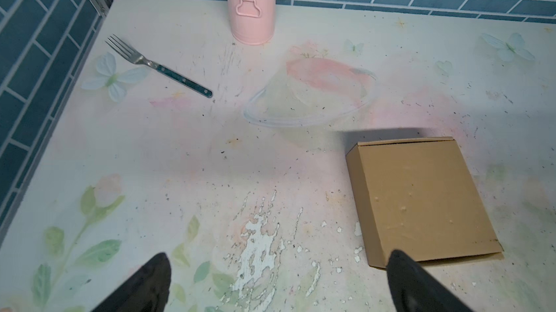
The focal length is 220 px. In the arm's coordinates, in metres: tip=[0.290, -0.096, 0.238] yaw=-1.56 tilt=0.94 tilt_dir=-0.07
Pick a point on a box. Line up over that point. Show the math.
Box: at (422, 214)
Going straight down, the gripper lands at: (257, 256)
Error right in the picture ≈ 0.213 m
Error up in the picture ≈ 0.043 m
Picture right, in the arm's axes = (cos(yaw), sin(yaw)) = (cos(-1.56), sin(-1.56)) = (0.011, -1.000)
Picture up, in the arm's axes = (-sin(yaw), cos(yaw)) = (1.000, 0.011)
Move = error right × picture right + error up × picture up = 0.213 × (0.011, -1.000) + 0.043 × (1.000, 0.011) = (0.045, -0.213) m
Goal = tip + move = (0.290, -0.096) + (0.045, -0.213) = (0.335, -0.309) m
Length of the move = √(0.045² + (-0.213)²) = 0.218 m
Lined up to begin with (within 0.02 m)? 0.218 ≥ 0.02, so no
